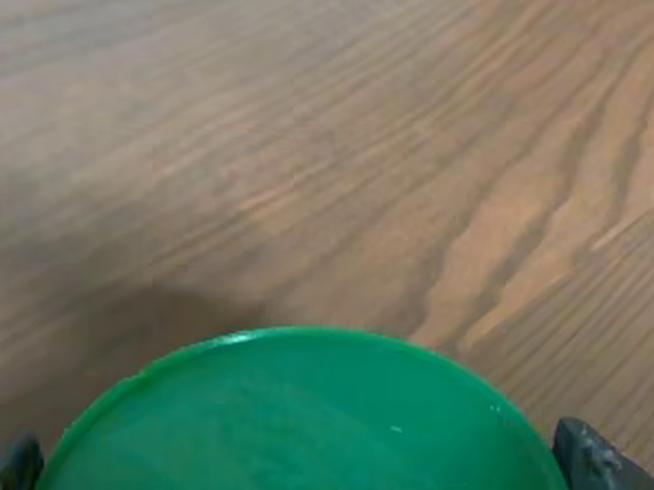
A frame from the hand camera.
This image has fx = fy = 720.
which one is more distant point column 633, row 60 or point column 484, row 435 point column 633, row 60
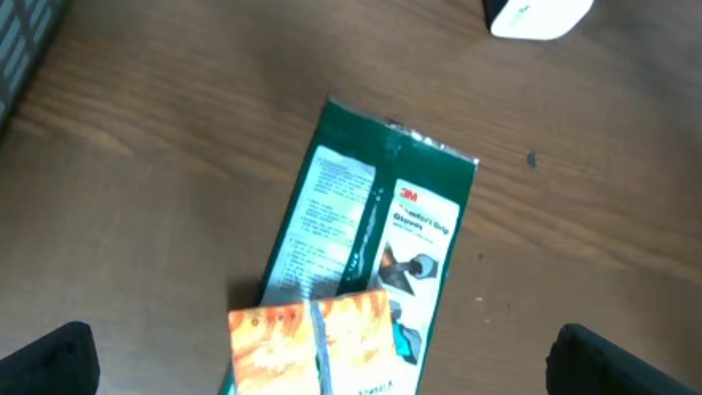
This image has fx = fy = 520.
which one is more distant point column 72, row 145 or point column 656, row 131 point column 656, row 131
